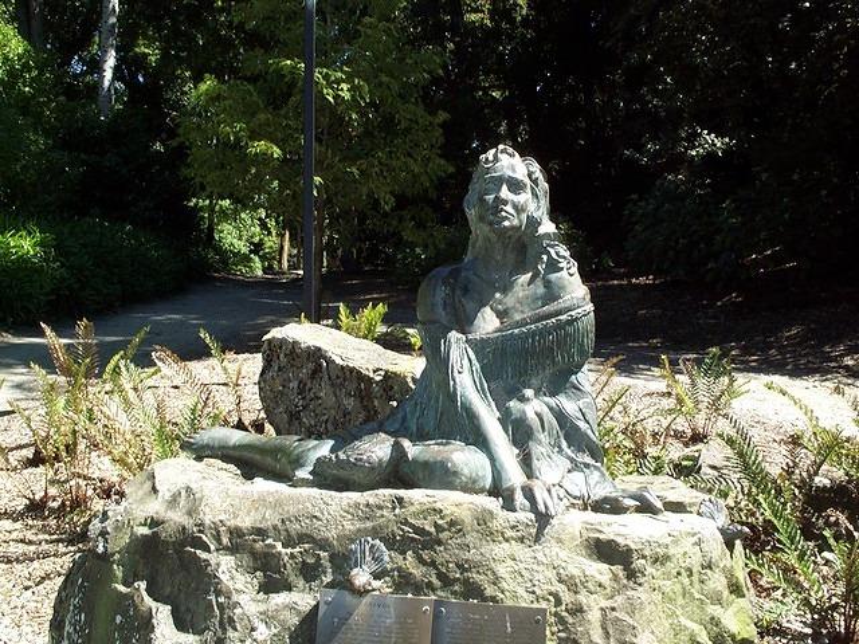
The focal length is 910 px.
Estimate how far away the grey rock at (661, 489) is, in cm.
386.7
